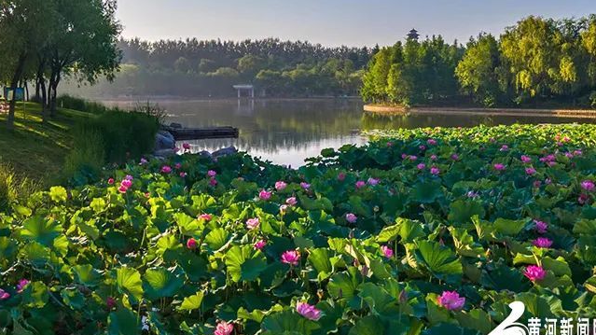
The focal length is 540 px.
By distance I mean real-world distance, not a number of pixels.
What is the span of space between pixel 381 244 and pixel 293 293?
0.72 m

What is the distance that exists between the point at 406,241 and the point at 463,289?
0.46 meters

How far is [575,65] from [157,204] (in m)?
52.4

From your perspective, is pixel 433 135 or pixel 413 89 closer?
pixel 433 135

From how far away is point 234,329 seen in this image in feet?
7.74

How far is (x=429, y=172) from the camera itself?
6.42 metres

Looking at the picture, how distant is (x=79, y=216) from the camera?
398 centimetres

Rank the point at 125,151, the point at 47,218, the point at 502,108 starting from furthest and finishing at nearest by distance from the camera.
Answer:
the point at 502,108
the point at 125,151
the point at 47,218

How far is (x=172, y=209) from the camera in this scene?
12.8ft

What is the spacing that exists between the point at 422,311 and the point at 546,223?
6.31 ft

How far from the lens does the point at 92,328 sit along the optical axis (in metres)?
2.46

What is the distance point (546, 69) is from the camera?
50.6m

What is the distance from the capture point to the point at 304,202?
401cm

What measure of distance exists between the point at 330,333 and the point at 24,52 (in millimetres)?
19715

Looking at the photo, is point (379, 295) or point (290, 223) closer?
point (379, 295)

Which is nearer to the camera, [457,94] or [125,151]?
[125,151]

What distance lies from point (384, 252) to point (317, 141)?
24.2m

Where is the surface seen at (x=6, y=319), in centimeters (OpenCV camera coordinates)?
(-121, 63, 218)

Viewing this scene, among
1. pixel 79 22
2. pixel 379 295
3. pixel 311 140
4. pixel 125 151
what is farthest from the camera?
pixel 311 140

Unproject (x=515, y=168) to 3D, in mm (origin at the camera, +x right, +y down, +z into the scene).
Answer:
(2435, 4, 6313)

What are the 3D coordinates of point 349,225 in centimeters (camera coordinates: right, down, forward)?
(38, 44, 418)

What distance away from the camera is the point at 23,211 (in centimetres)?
402

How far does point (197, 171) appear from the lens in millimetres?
6558
